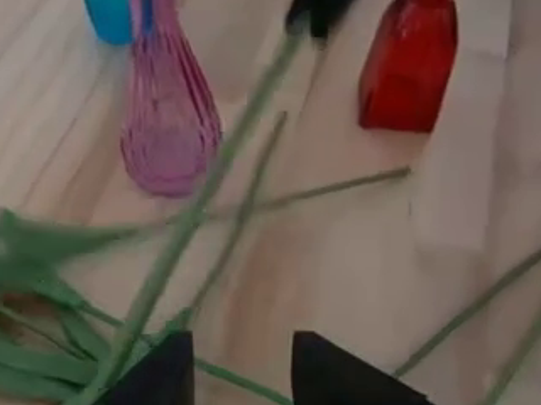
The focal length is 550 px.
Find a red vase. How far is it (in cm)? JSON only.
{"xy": [413, 51], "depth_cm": 34.1}
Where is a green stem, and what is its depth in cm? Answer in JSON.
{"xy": [528, 262], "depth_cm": 32.8}
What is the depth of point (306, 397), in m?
0.094
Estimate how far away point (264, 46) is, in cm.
44.5
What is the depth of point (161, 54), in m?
0.301
